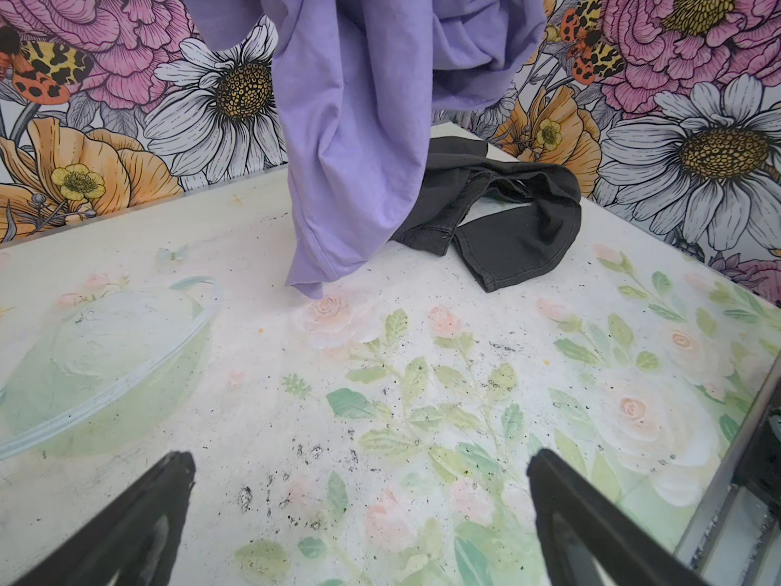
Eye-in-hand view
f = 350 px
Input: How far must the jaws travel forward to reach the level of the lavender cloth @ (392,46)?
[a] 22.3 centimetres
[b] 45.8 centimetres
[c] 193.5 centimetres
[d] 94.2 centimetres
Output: [a] 22.3 centimetres
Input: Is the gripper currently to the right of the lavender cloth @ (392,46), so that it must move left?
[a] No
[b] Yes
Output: [a] No
